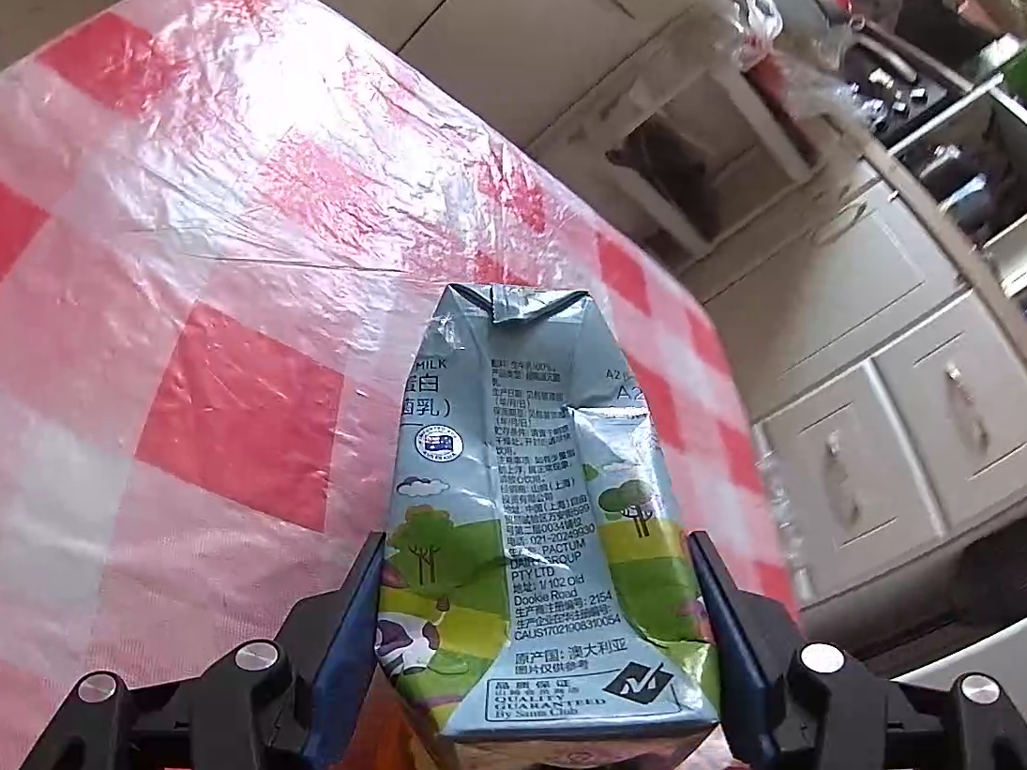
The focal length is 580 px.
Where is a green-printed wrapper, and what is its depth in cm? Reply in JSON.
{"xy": [545, 648], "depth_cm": 8.7}
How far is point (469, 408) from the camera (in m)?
0.126
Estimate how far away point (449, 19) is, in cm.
96.8
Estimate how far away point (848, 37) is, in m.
1.085
